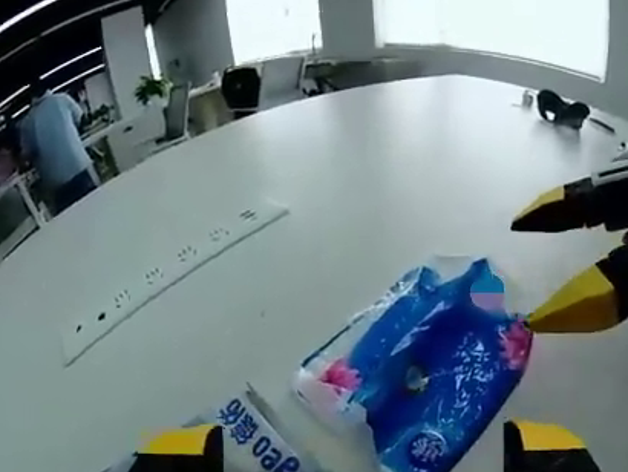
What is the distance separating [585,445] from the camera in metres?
0.105

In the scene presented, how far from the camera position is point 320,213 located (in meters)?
0.351

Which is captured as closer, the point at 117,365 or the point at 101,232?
the point at 117,365

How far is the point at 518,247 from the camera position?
258 millimetres

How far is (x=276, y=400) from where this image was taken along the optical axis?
0.177 m

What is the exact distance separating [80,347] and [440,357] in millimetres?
313

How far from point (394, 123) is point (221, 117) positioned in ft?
9.338

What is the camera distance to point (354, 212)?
1.126ft

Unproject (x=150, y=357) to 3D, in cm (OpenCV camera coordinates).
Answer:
(-13.1, 8.9, 21.9)

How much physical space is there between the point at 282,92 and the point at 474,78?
136.5 centimetres

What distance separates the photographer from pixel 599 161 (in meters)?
0.433

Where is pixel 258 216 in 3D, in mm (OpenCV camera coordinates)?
(-64, -23, 368)

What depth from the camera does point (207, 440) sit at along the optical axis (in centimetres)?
8.7

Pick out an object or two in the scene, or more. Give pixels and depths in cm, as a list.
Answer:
- long white power strip (173,258): 33.1 cm
- white table (339,173): 43.3 cm
- blue flowered tissue pack (426,368): 16.2 cm

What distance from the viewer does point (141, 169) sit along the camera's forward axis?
692mm

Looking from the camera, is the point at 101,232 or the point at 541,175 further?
the point at 101,232

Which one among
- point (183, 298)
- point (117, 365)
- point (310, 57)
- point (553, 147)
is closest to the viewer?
point (117, 365)

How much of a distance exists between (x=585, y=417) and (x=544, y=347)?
0.195 ft
